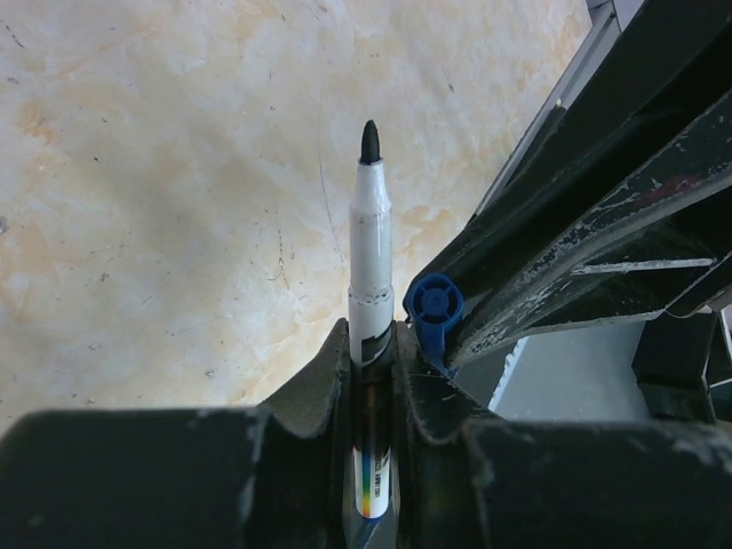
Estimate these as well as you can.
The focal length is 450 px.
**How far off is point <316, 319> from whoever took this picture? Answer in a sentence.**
That's 10.0 inches.

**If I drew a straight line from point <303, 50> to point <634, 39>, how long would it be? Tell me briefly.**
Approximately 7.4 inches.

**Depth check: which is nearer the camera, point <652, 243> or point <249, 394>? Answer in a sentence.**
Point <652, 243> is in front.

